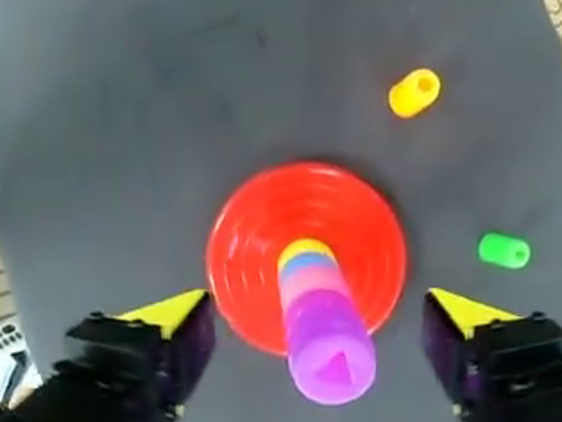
What's the range from the camera to the spot at pixel <45, 358>? I need it in millimetres. Leave out the unit.
350

What's the range from the camera to the spot at pixel <274, 126>? I need it in millimetres. Leave out the unit.
323

What's the range from the camera to the spot at pixel <129, 194>? I need it in millimetres. Leave out the unit.
332

What's the range from the camera to the spot at pixel <154, 190>? I need it in millimetres. Leave out the unit.
331

What's the range from the camera to the spot at pixel <260, 192>? I need it in millimetres. Leave out the unit.
309

What's the range from the camera to the spot at pixel <42, 83>? I need it in millimetres. Leave out the unit.
329

How far off is the spot at pixel <369, 106> from whoever took this picture? I need it in millimetres. Leave out the unit.
319

Next, the distance between the spot at pixel <42, 83> and the spot at pixel <129, 194>. I need it in millimetres. Leave out the unit.
163

